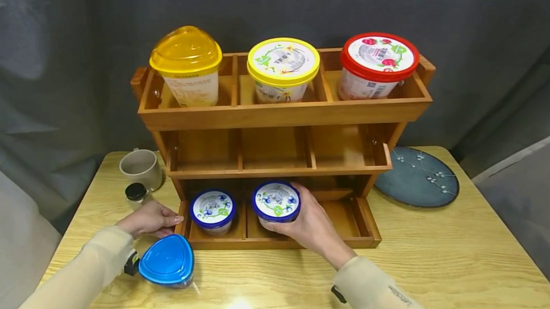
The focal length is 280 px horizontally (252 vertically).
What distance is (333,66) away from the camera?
0.446 metres

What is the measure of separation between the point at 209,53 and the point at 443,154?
0.733 meters

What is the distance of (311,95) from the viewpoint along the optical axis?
446 millimetres

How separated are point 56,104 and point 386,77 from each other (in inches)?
21.82

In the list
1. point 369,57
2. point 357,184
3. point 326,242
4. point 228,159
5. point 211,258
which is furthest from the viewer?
point 357,184

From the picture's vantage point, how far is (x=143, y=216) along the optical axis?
514 millimetres

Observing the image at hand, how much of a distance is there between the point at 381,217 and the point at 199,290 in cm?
42.9

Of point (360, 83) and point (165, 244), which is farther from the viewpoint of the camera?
point (165, 244)

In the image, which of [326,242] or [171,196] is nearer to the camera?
[326,242]

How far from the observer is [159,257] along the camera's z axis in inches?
19.19

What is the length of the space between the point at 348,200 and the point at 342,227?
7.1 centimetres

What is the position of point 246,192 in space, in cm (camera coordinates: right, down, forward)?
(-6.8, 9.8, 65.4)

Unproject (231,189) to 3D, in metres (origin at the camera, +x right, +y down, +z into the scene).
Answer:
(-0.103, 0.092, 0.659)

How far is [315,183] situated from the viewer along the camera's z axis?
29.63 inches

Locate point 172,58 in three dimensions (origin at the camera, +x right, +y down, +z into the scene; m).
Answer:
(-0.129, -0.134, 0.330)

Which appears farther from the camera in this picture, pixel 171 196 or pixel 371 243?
pixel 171 196

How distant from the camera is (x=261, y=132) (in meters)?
0.557

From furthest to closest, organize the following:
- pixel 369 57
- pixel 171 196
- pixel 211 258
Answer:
pixel 171 196 > pixel 211 258 > pixel 369 57

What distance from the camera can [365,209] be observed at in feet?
2.117

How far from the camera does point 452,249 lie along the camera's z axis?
2.114 feet

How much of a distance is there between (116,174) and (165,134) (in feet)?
1.218

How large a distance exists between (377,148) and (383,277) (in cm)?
23.5

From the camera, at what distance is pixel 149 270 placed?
48.1 centimetres
